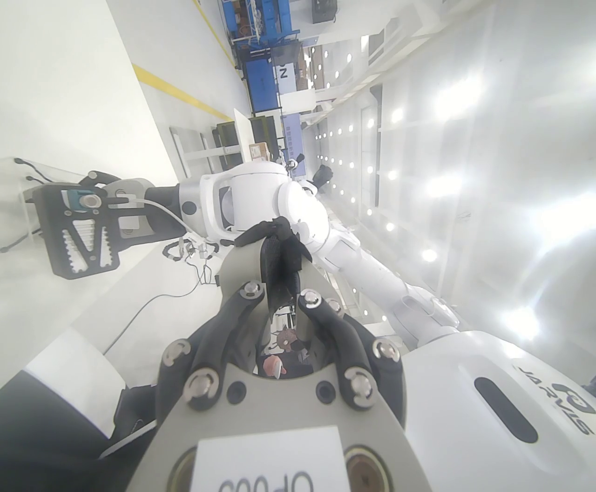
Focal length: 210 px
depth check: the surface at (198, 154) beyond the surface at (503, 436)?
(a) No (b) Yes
(b) Yes

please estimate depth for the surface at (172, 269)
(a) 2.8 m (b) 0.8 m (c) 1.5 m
(c) 1.5 m

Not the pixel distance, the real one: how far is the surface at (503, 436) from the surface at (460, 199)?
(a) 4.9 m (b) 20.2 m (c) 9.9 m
(a) 4.9 m

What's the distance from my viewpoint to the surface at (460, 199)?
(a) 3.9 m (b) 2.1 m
(a) 3.9 m

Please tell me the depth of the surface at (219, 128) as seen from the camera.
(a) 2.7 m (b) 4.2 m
(a) 2.7 m

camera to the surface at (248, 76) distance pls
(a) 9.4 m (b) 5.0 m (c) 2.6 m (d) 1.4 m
(b) 5.0 m

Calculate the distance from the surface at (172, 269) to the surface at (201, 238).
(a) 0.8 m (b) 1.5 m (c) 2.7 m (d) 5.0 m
(b) 1.5 m

